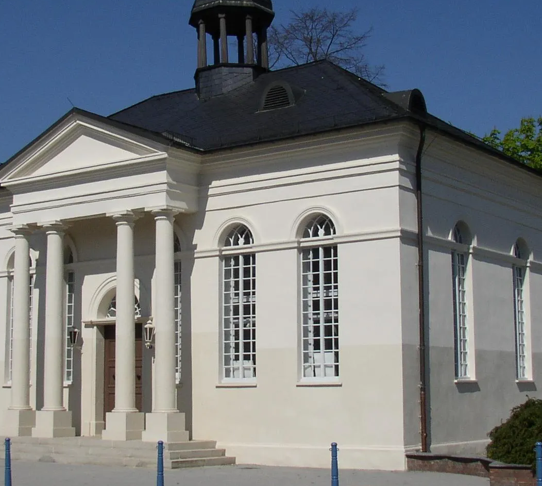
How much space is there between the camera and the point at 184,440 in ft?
77.1

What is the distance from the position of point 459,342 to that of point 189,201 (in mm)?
7197

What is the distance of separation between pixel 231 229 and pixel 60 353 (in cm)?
543

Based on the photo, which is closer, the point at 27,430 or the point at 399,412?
the point at 399,412

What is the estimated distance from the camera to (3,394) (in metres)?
28.8

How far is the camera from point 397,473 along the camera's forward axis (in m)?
20.8

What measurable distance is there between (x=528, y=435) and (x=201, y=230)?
389 inches

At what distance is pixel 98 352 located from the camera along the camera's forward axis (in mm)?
27158

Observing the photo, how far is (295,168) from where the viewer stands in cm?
2379

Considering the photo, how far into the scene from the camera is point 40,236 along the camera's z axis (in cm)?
2852

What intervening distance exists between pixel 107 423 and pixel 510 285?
11028mm

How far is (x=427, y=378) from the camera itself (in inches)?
895

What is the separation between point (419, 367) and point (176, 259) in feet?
22.1

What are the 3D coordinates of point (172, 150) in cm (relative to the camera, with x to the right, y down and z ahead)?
(-228, -213, 2409)

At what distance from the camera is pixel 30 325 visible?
2843 cm

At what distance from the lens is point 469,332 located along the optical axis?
990 inches

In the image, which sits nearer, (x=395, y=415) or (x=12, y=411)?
(x=395, y=415)

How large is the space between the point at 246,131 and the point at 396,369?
696 centimetres

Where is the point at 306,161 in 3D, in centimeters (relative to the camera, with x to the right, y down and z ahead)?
(80, -185, 2363)

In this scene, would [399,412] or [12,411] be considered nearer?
[399,412]

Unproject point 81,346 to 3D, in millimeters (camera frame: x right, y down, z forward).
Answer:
(-4972, 2720, 27358)
